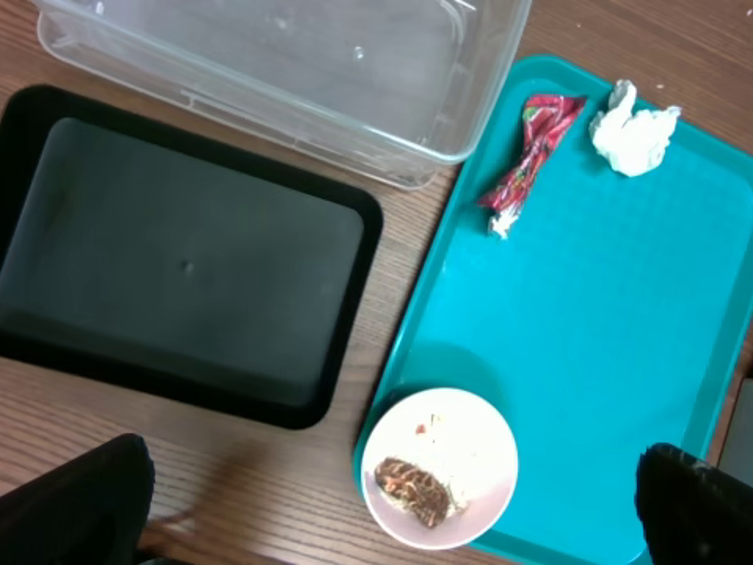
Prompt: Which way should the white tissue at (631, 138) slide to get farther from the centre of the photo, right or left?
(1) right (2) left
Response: 1

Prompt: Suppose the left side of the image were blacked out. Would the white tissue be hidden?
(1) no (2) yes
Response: 1

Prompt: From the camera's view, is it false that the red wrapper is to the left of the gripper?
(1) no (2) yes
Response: 2

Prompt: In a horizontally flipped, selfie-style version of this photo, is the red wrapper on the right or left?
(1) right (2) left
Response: 2

